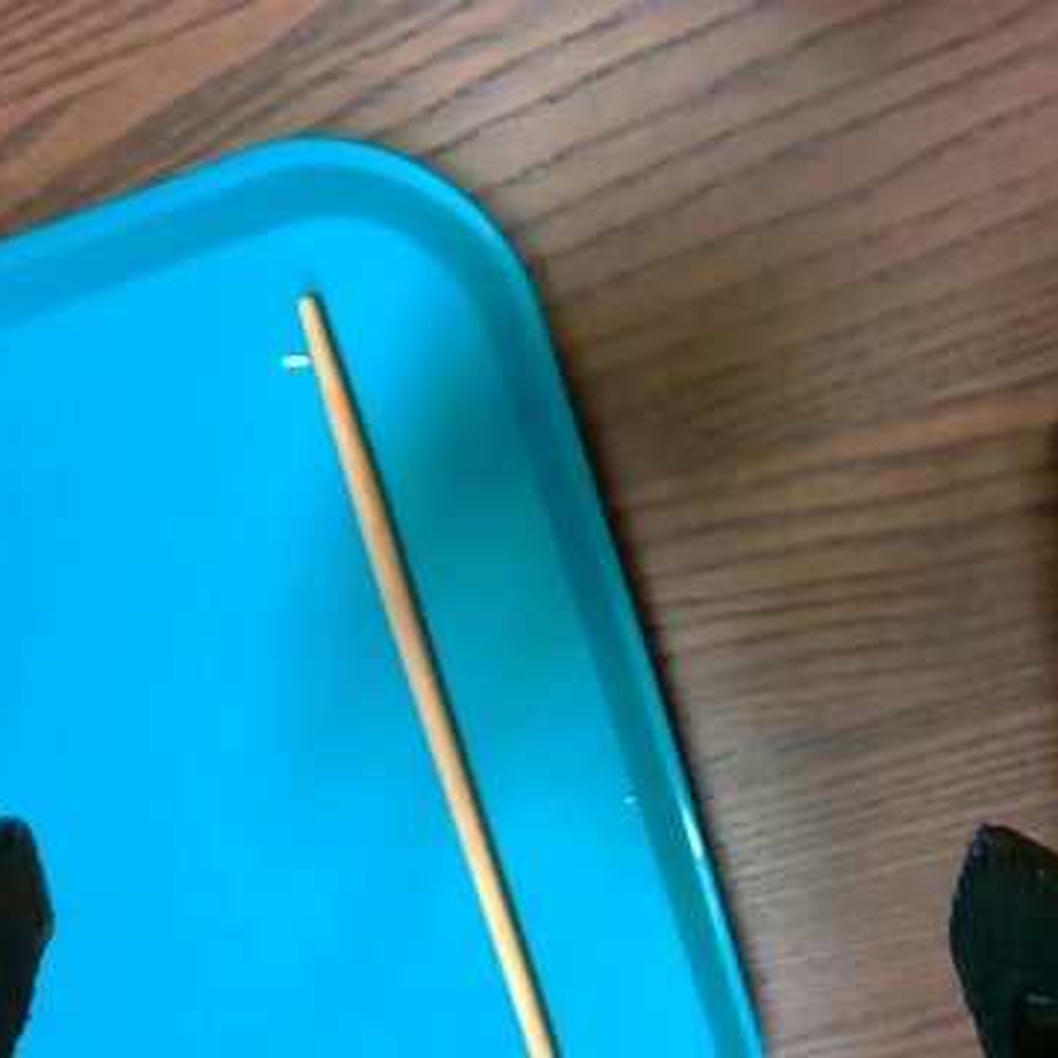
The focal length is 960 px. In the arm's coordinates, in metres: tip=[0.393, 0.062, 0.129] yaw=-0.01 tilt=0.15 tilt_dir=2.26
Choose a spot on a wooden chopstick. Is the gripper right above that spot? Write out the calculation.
Wooden chopstick: pixel (342, 415)
Going straight down, the gripper lands at: (551, 503)
Error right in the picture ≈ -0.049 m
Error up in the picture ≈ 0.019 m
Picture right, in the arm's axes = (cos(yaw), sin(yaw)) = (cos(-0.01), sin(-0.01)) = (1.000, -0.010)
Picture up, in the arm's axes = (-sin(yaw), cos(yaw)) = (0.010, 1.000)
Move = error right × picture right + error up × picture up = -0.049 × (1.000, -0.010) + 0.019 × (0.010, 1.000) = (-0.049, 0.019) m
New position = tip + move = (0.393, 0.062) + (-0.049, 0.019) = (0.344, 0.081) m
Distance to move = √((-0.049)² + 0.019²) = 0.053 m
Lined up (within 0.02 m)? 0.053 ≥ 0.02, so no
